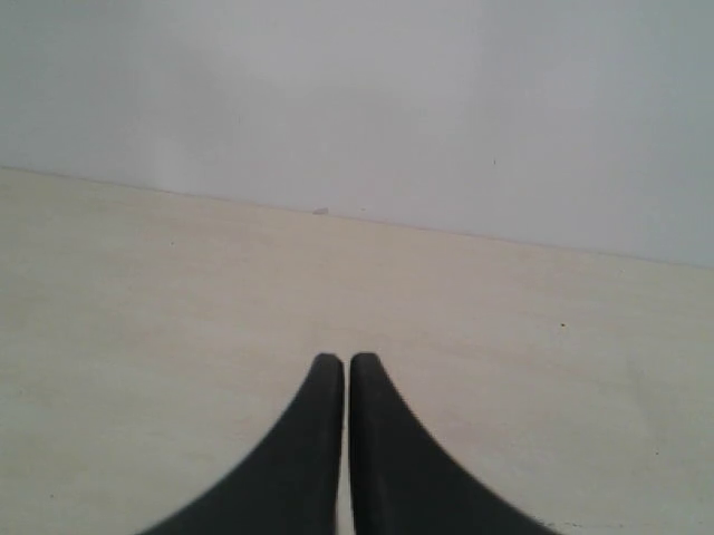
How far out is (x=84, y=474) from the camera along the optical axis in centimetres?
34.0

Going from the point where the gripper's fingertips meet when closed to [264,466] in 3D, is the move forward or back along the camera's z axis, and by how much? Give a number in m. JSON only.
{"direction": "back", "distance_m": 0.047}

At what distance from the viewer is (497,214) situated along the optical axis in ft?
2.173

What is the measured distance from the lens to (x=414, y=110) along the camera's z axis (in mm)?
633

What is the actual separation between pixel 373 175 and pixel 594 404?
372mm

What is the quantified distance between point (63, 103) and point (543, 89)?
623mm

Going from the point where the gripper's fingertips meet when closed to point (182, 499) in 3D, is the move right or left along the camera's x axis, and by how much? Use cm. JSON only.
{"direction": "left", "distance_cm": 10.1}

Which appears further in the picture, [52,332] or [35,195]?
[35,195]

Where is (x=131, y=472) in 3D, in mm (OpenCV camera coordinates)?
(-139, 141, 343)

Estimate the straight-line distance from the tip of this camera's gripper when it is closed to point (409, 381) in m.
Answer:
0.322

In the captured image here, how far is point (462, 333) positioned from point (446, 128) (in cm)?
25.4

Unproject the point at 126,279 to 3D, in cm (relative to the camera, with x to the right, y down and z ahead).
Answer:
(-22.9, 3.5, 55.3)

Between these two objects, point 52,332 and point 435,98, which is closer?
point 52,332

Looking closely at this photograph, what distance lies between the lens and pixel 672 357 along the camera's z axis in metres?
0.474

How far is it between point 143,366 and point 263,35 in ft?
1.324

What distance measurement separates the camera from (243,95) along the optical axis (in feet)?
2.244

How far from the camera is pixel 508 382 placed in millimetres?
434

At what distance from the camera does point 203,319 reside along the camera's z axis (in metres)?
0.495

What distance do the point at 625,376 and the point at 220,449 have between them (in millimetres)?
319

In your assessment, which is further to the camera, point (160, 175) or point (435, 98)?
point (160, 175)

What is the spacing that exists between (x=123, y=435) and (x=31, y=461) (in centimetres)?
5.4

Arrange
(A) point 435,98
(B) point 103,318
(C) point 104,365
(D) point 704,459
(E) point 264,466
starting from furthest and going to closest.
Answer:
(A) point 435,98 → (B) point 103,318 → (C) point 104,365 → (D) point 704,459 → (E) point 264,466

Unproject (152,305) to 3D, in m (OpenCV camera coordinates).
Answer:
(-0.188, 0.057, 0.512)

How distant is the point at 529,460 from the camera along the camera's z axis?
364 millimetres

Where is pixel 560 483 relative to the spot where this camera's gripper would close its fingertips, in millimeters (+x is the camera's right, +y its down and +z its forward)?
(130, 119, 229)

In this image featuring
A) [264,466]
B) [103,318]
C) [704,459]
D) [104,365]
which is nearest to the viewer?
[264,466]

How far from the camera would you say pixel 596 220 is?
0.632 m
